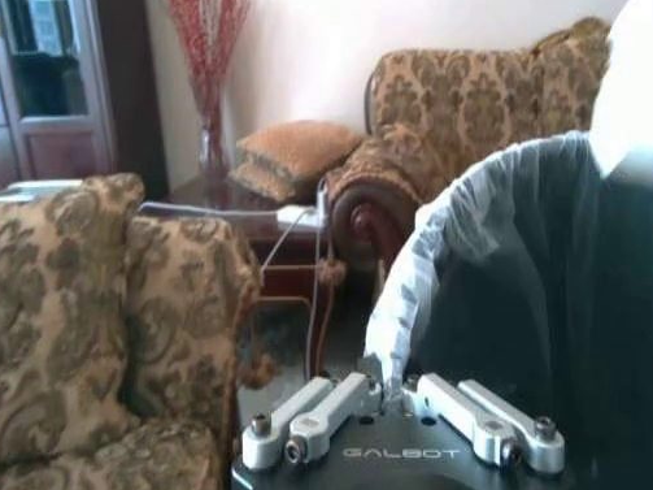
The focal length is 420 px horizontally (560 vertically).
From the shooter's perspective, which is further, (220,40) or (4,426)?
(220,40)

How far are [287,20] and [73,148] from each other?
1.08m

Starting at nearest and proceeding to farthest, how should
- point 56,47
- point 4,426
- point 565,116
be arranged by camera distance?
point 4,426, point 565,116, point 56,47

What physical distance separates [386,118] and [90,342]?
4.443ft

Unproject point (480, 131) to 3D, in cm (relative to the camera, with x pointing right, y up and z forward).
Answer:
(67.8, 37.2, 178.9)

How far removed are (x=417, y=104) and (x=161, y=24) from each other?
136.7cm

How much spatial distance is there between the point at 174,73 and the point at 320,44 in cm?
77.9

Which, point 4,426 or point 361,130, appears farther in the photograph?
point 361,130

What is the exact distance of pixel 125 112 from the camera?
6.697 ft

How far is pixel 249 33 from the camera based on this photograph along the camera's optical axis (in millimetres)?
2183

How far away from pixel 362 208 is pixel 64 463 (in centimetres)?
88.8

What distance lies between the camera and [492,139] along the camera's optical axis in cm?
178.3

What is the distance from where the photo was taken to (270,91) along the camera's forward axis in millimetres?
2228

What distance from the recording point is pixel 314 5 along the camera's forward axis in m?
2.10

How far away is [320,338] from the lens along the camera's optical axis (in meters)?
1.51

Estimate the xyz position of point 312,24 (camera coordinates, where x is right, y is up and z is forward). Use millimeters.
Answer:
(-70, 836, 2124)

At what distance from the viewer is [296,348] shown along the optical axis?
171.5 cm

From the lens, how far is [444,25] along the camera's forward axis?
2.04 metres

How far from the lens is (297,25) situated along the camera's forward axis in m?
2.14

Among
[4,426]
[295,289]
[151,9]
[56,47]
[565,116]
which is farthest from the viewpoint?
[151,9]

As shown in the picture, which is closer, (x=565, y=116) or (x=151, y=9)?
(x=565, y=116)

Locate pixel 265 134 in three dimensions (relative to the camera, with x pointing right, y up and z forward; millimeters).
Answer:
(-261, 360, 1860)

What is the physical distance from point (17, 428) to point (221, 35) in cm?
163.7
